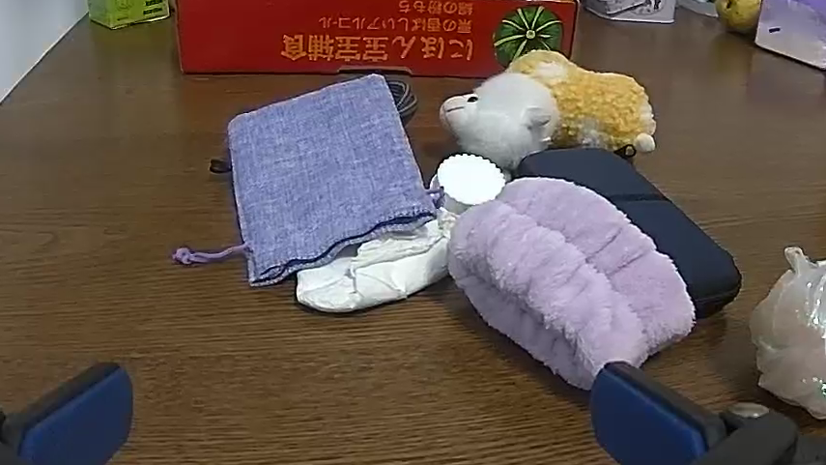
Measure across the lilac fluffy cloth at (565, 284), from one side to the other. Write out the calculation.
True size ~ 6.6 cm
Edge pixels: (514, 342), (626, 216)
Size in the image = sqrt((626 - 514)**2 + (342 - 216)**2) = 169 px
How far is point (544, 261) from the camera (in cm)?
25.9
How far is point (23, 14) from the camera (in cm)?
85.6
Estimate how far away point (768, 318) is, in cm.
23.8
